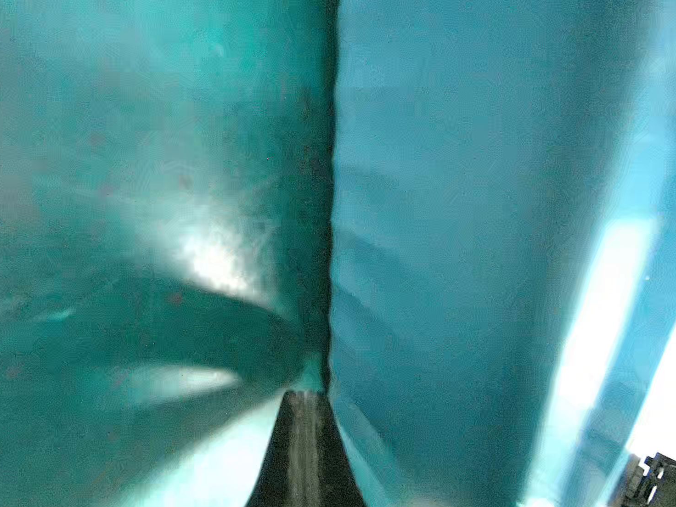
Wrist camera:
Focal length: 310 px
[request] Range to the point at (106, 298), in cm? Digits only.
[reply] 6.1
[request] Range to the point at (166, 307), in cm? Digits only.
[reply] 6.9
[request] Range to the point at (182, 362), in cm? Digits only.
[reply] 7.6
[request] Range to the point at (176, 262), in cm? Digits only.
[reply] 6.8
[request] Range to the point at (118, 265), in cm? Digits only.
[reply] 6.0
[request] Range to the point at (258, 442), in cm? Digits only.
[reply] 10.1
